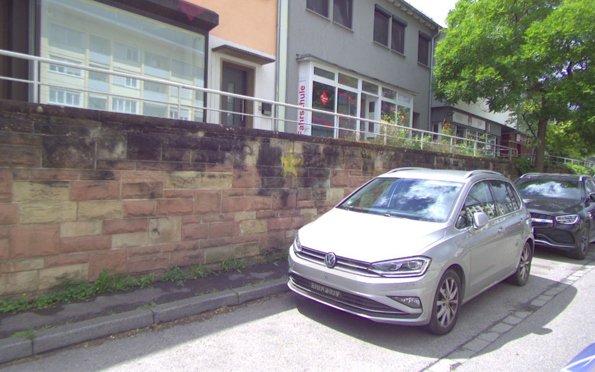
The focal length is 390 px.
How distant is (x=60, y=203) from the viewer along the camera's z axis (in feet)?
12.0

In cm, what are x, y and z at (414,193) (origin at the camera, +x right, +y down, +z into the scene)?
(172, 11, 599)

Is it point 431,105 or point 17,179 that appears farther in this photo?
point 431,105

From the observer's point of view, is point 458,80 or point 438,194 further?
point 458,80

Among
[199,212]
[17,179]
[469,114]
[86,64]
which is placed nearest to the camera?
[17,179]

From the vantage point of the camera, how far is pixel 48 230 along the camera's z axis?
3.59 m

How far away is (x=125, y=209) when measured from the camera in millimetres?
4125

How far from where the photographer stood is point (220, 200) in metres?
5.03

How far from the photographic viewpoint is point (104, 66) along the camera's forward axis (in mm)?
4007

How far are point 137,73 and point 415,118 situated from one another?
15.7 m

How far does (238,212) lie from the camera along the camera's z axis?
5288 mm

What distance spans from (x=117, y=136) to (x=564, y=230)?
808 centimetres

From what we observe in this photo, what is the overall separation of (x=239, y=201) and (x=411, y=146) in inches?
182

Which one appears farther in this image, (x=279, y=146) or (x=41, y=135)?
(x=279, y=146)

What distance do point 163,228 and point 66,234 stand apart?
3.38 ft

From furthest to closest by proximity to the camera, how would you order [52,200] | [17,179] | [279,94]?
[279,94] > [52,200] > [17,179]

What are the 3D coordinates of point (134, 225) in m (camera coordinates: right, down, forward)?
(-1.83, 0.42, 4.23)

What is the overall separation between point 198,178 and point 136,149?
86cm

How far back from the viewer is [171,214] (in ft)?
14.9

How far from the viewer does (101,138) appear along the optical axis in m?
3.89

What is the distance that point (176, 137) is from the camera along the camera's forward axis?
14.7 ft

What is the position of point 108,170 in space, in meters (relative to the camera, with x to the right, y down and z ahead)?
(-2.01, -0.16, 3.96)

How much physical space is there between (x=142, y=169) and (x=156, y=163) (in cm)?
18
